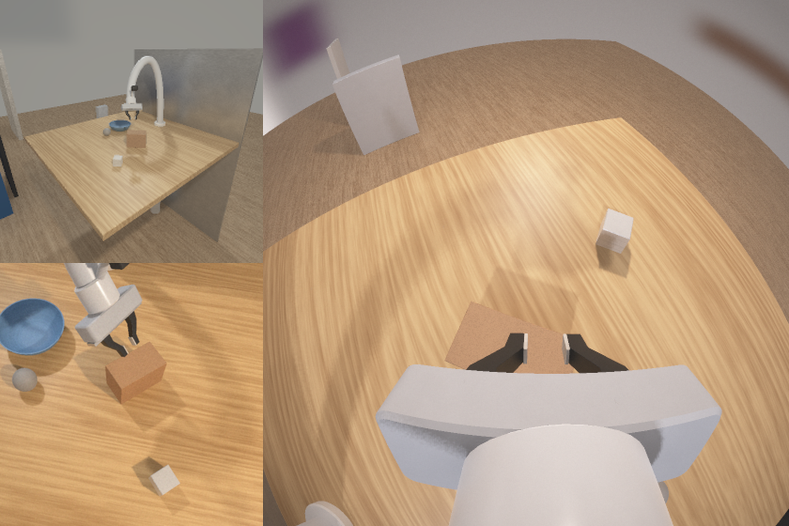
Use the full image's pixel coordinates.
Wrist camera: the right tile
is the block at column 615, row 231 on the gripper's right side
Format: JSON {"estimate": true}
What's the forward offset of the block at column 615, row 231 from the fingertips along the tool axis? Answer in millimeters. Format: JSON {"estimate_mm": 214}
